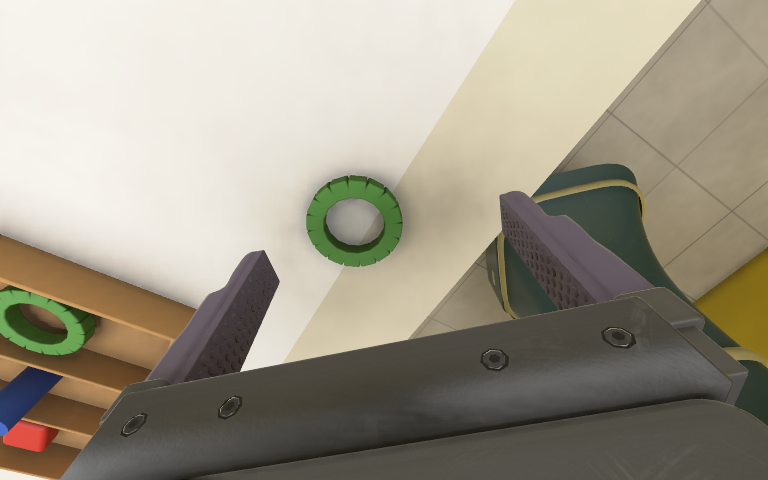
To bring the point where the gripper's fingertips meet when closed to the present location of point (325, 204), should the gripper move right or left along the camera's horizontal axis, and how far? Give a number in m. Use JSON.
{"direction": "left", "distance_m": 0.031}

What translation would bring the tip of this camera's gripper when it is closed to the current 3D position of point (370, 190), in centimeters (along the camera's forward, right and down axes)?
(1.8, -0.6, -2.7)

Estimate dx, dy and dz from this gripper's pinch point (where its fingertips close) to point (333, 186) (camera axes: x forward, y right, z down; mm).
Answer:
(16, -26, -29)

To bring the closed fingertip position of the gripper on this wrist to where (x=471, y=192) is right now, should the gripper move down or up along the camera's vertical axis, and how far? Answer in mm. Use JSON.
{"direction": "up", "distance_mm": 27}

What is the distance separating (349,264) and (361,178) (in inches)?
2.07

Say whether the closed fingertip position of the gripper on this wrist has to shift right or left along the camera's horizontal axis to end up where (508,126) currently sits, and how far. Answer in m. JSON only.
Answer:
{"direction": "right", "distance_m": 0.065}

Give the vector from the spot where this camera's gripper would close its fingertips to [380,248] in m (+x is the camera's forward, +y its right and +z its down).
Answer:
(0.035, -0.001, 0.005)

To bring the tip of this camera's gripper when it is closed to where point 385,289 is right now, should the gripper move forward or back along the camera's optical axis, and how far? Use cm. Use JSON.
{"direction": "forward", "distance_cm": 6.2}

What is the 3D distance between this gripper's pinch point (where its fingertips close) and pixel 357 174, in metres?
0.045

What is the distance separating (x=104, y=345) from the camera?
0.761ft

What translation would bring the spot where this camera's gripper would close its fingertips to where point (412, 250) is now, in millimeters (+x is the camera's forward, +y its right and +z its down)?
(48, 19, 6)

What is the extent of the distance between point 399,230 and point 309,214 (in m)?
0.051

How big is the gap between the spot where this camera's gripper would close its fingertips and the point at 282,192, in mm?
68

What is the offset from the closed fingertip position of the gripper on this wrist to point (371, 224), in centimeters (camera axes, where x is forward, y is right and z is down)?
(3.9, -0.7, -1.0)

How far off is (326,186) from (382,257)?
5.3cm

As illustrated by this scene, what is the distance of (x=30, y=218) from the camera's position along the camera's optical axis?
18.6 cm

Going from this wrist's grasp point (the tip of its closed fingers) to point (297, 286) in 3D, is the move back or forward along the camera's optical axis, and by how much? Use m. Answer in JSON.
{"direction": "forward", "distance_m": 0.060}

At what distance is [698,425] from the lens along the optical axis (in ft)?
0.133

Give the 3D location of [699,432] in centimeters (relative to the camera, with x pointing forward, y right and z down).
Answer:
(4.0, 3.9, 2.4)

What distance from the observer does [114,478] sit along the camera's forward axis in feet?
0.180
